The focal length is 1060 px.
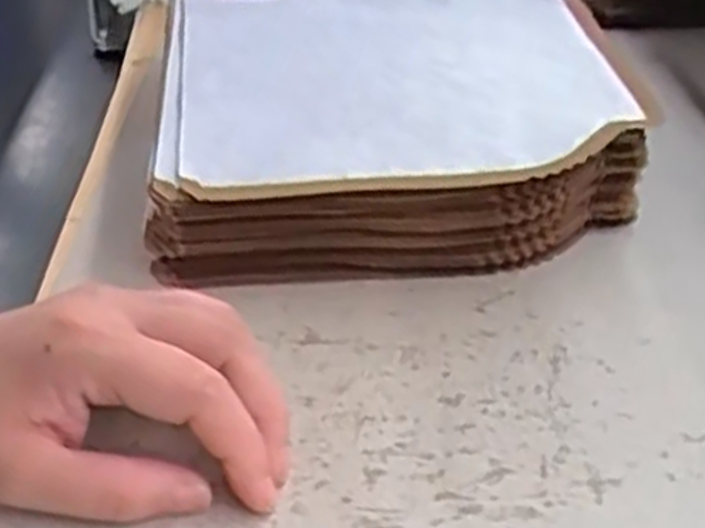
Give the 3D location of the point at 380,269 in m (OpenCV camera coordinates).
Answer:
(0.012, 0.002, 0.457)

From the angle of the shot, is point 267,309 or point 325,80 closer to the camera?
point 267,309

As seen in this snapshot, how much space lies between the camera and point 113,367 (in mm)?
325

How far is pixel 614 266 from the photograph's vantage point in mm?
460

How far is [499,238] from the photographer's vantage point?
45.8cm

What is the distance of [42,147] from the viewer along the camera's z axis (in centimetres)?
221.2

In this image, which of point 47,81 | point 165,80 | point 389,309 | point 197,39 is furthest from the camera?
point 47,81

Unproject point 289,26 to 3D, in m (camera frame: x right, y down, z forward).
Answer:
(-0.035, -0.132, 0.590)

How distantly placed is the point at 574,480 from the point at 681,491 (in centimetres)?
3.5

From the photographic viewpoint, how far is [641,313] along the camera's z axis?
0.430 metres

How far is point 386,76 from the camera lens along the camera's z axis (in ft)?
1.729

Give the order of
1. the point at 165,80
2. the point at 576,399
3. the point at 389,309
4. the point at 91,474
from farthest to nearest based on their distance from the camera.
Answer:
the point at 165,80
the point at 389,309
the point at 576,399
the point at 91,474

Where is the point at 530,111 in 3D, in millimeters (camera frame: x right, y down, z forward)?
(83, -71, 497)

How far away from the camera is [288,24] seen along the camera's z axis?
0.591 m

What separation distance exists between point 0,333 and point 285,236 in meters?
0.141

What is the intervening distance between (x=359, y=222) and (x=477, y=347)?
0.246 ft

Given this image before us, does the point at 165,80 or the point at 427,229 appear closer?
the point at 427,229

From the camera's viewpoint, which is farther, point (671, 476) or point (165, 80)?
point (165, 80)

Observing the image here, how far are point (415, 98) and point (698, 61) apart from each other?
32.1 centimetres

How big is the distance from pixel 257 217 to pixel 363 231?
0.046 m

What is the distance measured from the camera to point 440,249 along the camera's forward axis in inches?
17.94

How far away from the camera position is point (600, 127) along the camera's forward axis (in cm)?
48.9

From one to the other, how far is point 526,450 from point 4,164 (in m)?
2.111
